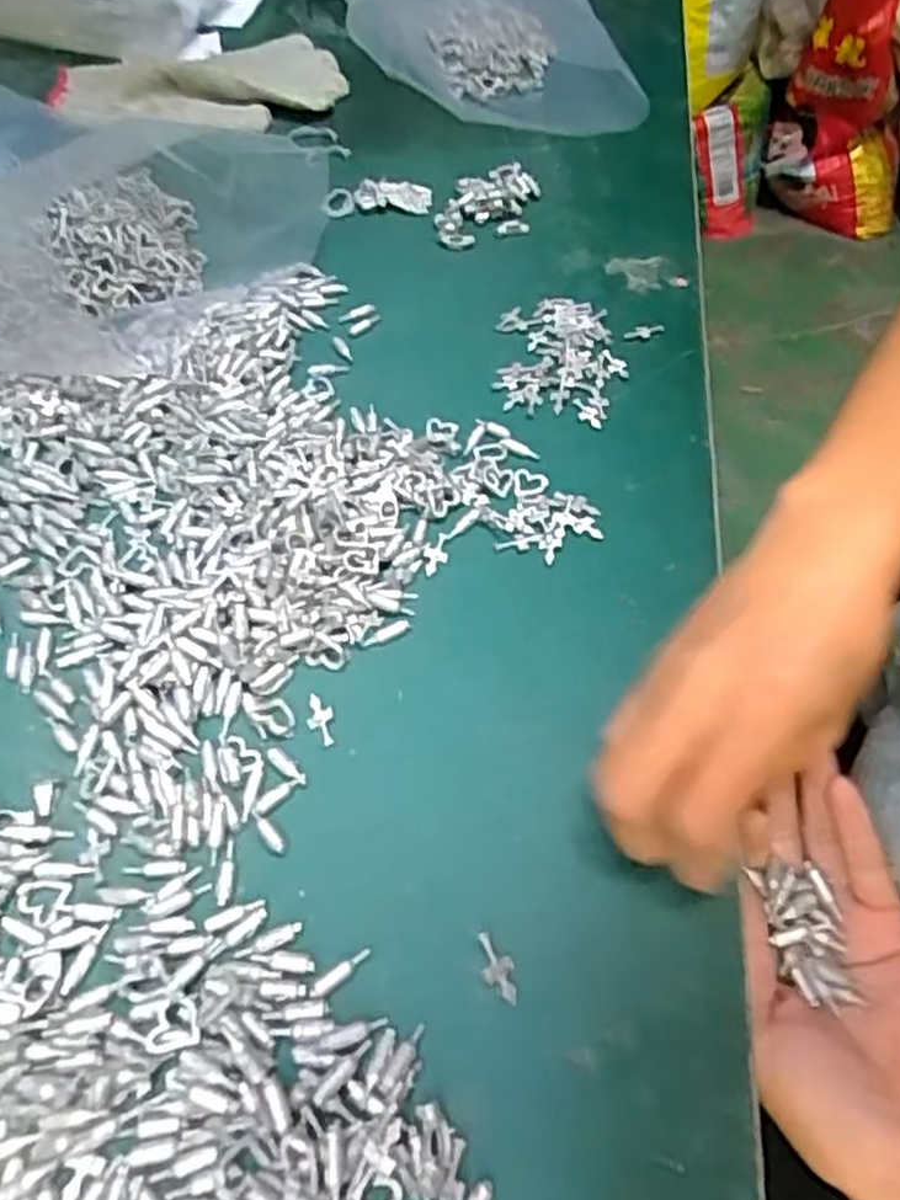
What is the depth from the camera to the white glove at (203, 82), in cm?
62.6
